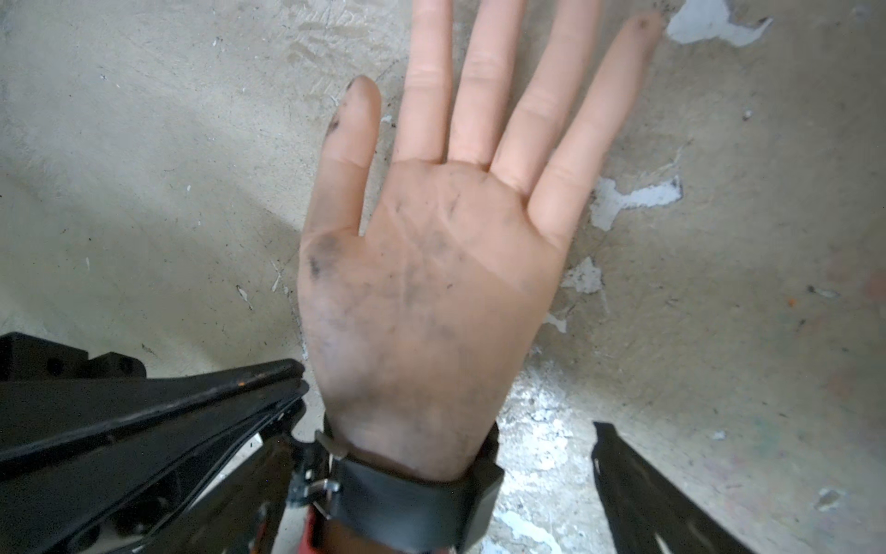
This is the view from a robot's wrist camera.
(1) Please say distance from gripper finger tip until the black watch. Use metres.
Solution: 0.019 m.
